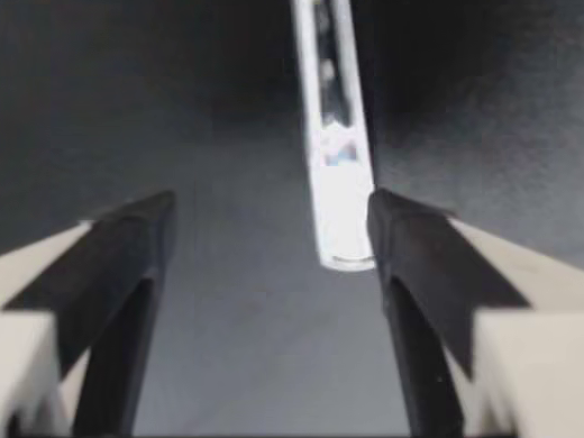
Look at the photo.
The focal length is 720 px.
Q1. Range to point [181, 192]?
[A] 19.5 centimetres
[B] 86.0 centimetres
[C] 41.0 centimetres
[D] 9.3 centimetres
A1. [A] 19.5 centimetres

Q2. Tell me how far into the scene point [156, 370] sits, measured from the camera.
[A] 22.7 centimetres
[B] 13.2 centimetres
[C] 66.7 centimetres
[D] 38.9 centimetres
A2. [A] 22.7 centimetres

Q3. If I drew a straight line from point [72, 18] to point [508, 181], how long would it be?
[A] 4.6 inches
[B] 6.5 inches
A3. [A] 4.6 inches

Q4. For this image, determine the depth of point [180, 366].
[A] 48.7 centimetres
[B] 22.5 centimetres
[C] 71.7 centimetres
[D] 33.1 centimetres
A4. [B] 22.5 centimetres

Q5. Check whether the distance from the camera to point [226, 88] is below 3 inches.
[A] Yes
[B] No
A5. [B] No

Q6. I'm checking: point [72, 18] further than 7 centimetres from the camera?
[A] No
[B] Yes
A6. [B] Yes

